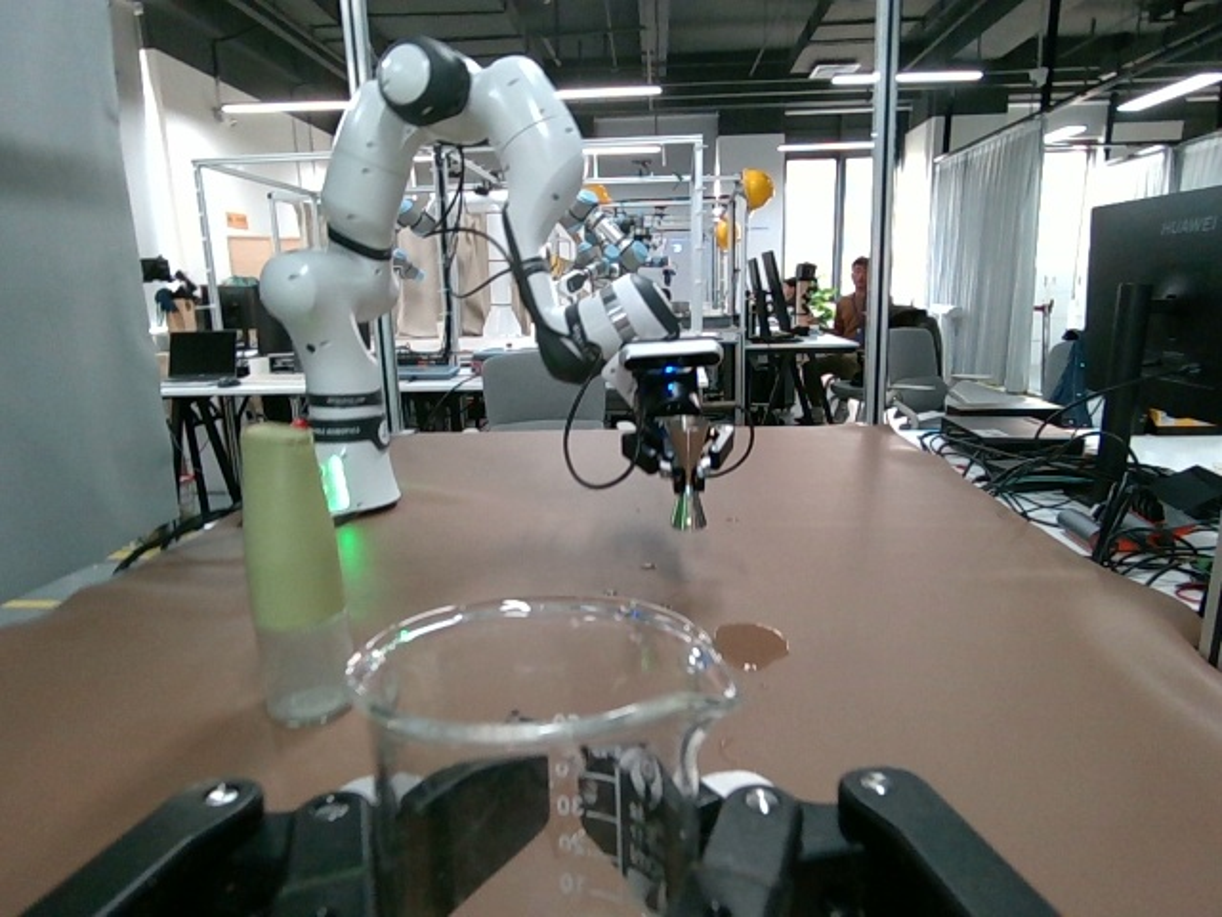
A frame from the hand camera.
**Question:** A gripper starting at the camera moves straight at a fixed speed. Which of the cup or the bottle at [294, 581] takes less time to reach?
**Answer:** the cup

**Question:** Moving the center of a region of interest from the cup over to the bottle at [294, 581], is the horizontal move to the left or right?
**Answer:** left

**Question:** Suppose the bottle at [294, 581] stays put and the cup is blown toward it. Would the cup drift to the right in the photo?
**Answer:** no

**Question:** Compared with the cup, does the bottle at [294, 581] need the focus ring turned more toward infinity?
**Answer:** yes

